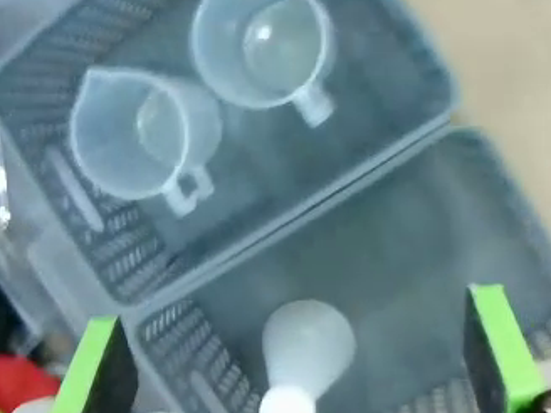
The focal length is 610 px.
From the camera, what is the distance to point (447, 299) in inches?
20.69

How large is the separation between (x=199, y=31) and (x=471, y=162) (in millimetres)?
252

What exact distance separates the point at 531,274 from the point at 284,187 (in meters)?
0.234

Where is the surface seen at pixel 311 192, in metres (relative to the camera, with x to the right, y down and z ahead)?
(0.031, -0.012, 0.524)

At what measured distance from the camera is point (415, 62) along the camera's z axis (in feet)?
1.615

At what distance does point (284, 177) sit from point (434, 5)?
7.76 inches

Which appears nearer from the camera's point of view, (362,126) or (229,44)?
(229,44)

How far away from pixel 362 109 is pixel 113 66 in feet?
0.761

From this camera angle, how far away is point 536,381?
0.102m

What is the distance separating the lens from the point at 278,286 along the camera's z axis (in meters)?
0.552

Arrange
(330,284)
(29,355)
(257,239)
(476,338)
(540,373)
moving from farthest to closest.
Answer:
(29,355), (330,284), (257,239), (476,338), (540,373)

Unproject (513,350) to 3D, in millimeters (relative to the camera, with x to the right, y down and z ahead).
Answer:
(47, 29, 113)

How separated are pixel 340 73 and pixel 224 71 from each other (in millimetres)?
115

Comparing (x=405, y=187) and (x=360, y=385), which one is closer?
(x=405, y=187)

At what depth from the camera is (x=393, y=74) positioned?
0.499 m

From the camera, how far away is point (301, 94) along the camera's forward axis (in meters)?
0.404

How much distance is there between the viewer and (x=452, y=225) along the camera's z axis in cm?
51.4

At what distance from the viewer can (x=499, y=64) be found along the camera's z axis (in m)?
0.487

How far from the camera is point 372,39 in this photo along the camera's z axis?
0.497 meters

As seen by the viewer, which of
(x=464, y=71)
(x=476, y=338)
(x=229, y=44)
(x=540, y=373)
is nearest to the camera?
(x=540, y=373)

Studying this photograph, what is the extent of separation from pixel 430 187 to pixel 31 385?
4.378 ft

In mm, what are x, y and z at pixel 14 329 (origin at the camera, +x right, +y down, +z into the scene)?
(-702, 347, 1534)

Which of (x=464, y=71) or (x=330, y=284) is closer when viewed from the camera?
(x=464, y=71)
